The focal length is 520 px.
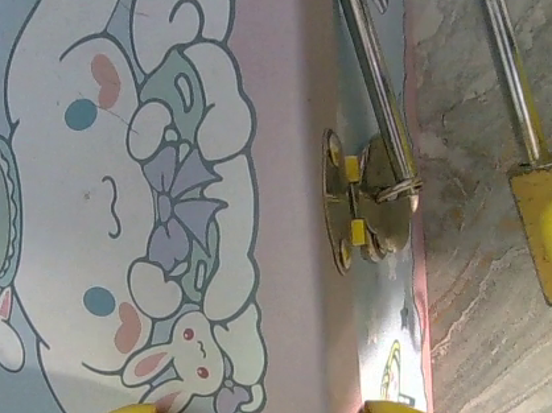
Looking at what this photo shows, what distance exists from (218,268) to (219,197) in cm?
1.2

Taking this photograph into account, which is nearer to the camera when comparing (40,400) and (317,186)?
(317,186)

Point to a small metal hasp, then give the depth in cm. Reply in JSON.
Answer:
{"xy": [361, 205], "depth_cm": 9.6}

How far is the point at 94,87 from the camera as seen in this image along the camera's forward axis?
9.7 centimetres

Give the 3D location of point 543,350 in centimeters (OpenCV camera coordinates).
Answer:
(6.5, 3.5, 12.7)

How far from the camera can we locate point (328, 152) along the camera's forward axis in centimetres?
8.5

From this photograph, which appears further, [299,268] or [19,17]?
[19,17]

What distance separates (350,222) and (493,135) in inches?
2.37

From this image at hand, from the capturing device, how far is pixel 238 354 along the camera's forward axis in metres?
0.08

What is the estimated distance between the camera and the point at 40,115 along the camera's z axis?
10.4 centimetres

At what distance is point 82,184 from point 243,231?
0.121 ft

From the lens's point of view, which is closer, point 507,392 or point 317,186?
point 317,186

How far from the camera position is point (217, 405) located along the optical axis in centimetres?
8.6

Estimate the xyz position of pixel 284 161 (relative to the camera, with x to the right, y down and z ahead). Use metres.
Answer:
(0.001, -0.007, 0.081)

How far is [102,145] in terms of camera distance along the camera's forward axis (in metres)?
0.10

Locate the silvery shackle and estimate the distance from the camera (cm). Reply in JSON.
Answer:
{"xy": [370, 67], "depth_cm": 9.8}

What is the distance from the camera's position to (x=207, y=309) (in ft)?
0.28

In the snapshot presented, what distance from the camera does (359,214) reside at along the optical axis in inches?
3.73

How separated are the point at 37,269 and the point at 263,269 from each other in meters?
0.05
